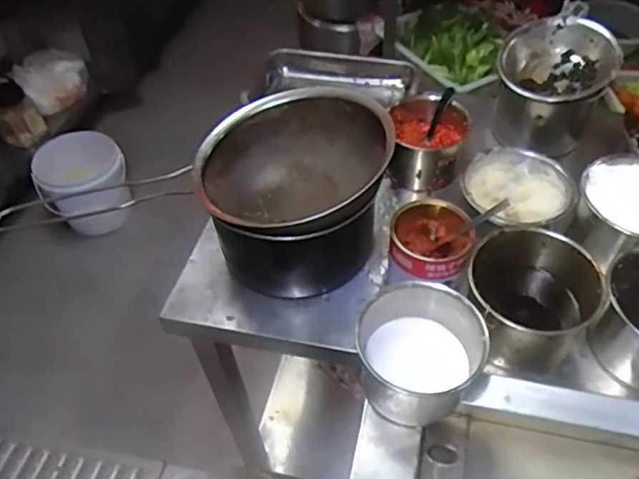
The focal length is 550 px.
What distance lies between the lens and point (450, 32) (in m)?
1.707

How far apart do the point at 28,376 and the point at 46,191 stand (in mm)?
573

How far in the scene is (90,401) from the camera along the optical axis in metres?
1.662

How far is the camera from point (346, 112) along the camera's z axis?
0.745m

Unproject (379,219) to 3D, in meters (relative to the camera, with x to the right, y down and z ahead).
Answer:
(0.095, -0.031, 0.851)

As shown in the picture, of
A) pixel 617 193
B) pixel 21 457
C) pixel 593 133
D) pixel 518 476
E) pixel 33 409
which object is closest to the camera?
pixel 518 476

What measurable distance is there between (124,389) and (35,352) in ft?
0.903

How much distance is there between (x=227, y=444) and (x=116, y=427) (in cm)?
32.7

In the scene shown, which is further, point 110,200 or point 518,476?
point 110,200

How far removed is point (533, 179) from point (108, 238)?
1399mm

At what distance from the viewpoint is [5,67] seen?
1707mm

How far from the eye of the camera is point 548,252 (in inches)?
26.35

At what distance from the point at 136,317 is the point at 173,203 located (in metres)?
0.377

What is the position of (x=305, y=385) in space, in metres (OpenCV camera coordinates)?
(-0.032, 0.337, 1.267)

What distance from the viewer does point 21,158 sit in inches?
68.94

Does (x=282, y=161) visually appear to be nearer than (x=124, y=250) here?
Yes

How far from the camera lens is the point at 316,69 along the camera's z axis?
106.1cm

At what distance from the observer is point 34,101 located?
1776mm

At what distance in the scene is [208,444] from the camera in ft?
5.485

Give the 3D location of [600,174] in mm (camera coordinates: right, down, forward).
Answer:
(377, -87, 709)

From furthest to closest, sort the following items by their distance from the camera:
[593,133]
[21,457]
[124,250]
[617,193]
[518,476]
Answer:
[124,250] → [21,457] → [593,133] → [617,193] → [518,476]

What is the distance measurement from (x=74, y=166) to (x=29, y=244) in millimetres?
369

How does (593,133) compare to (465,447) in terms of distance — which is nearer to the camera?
(465,447)
